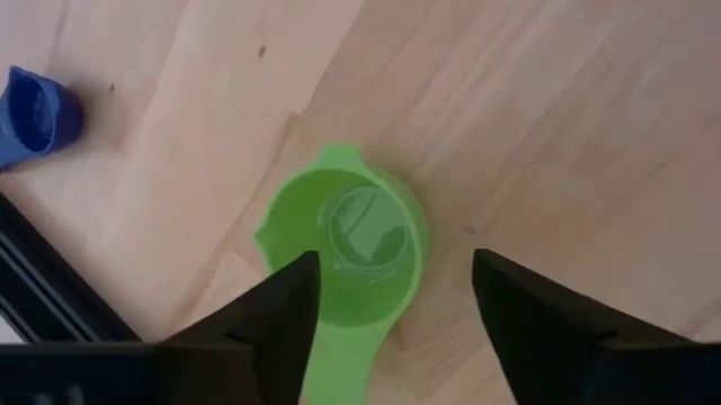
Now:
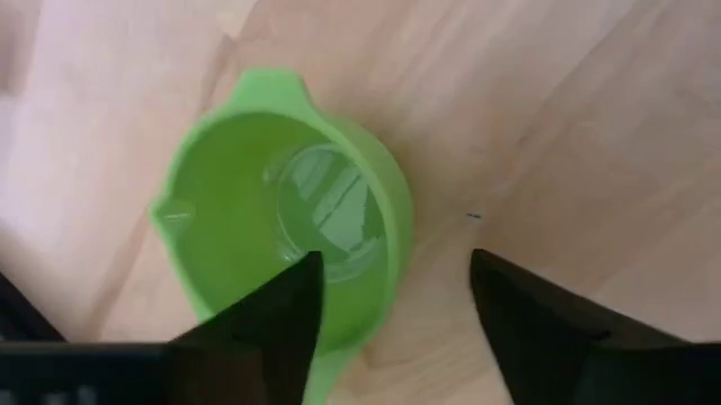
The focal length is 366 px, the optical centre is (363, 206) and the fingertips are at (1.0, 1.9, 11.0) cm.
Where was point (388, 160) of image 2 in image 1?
[410, 196]
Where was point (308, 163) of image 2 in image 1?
[353, 200]
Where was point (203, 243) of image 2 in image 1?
[284, 254]
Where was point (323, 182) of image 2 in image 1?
[363, 212]
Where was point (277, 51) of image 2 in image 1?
[330, 122]
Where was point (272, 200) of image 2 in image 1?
[326, 225]
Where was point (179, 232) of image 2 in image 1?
[270, 248]
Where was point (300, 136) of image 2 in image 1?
[349, 181]
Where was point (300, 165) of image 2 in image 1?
[347, 201]
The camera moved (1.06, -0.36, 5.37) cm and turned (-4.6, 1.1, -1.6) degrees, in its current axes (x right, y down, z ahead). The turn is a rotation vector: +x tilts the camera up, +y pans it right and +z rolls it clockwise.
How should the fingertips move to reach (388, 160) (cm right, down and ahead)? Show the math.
Match in image 1: (410, 196)
Lens distortion: small
Corrected for the turn = (410, 196) rotated by (4.6, -1.1, 1.6) degrees = (404, 168)
Disparity in x = 404 − 388 = 16 px
Pixels from centre = 404 − 363 = 41 px
Depth = (focal length × move right − pixels from centre × move ahead) ÷ disparity = (366 × 1.06 − 41 × 5.37) ÷ 16 = (387.96 − 220.17) ÷ 16 = 167.79 ÷ 16 = 10.5 cm
Right of the camera = (x − centre x) × depth ÷ focal length = (388 − 363) × 10.5 ÷ 366 = 0.7 cm
Down from the camera = (y − centre y) × depth ÷ focal length = (160 − 206) × 10.5 ÷ 366 = -1.3 cm
From the fingertips = (right, down, depth) − fingertips = (0.7, -1.3, 10.5) − (1.0, 1.9, 11.0) = (-0.3, -3.2, -0.5) cm
If I closed now, would that point be between the fingertips? no
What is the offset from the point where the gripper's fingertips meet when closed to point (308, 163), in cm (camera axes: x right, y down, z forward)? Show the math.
Match in image 1: (353, 200)
Lens distortion: small
Corrected for the turn = (353, 200) rotated by (4.6, -1.1, 1.6) degrees = (346, 170)
Disparity in x = 346 − 308 = 38 px
Pixels from centre = 346 − 363 = -17 px
Depth = (focal length × move right − pixels from centre × move ahead) ÷ disparity = (366 × 1.06 − (-17) × 5.37) ÷ 38 = (387.96 − (-91.29)) ÷ 38 = 479.25 ÷ 38 = 12.6 cm
Right of the camera = (x − centre x) × depth ÷ focal length = (308 − 363) × 12.6 ÷ 366 = -1.9 cm
Down from the camera = (y − centre y) × depth ÷ focal length = (163 − 206) × 12.6 ÷ 366 = -1.5 cm
From the fingertips = (right, down, depth) − fingertips = (-1.9, -1.5, 12.6) − (1.0, 1.9, 11.0) = (-2.9, -3.4, 1.6) cm
If I closed now, would that point be between the fingertips? no
